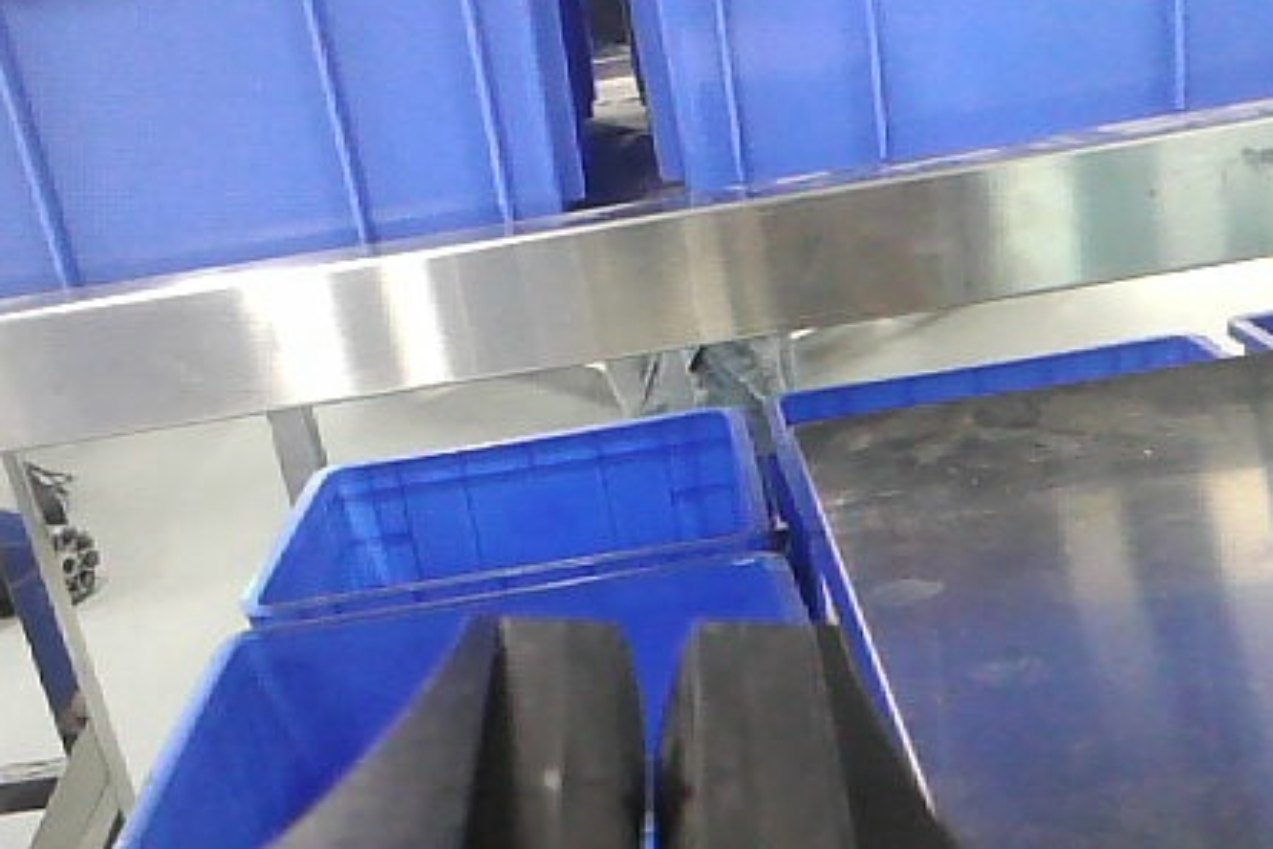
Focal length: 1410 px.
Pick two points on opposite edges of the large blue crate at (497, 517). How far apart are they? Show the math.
Physical span ≈ 41.6 cm
Edge pixels: (276, 552), (757, 476)
Span in the image = √((757 - 276)² + (552 - 476)²) = 487 px
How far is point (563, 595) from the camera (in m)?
1.09
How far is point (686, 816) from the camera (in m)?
0.10
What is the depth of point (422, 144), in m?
0.62
